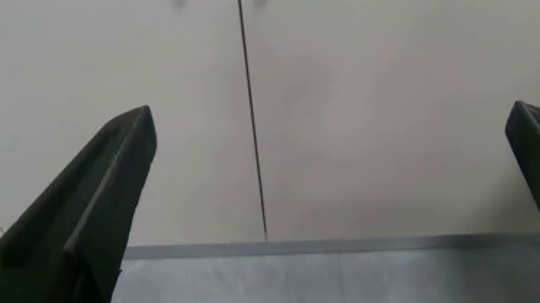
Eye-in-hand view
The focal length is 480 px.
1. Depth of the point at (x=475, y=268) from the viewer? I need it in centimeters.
approx. 82.2 centimeters
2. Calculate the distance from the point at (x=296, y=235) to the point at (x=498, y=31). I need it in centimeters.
approx. 42.3 centimeters
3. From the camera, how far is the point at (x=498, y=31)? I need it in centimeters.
approx. 50.1 centimeters
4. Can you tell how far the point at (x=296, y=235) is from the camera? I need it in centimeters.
approx. 75.6 centimeters
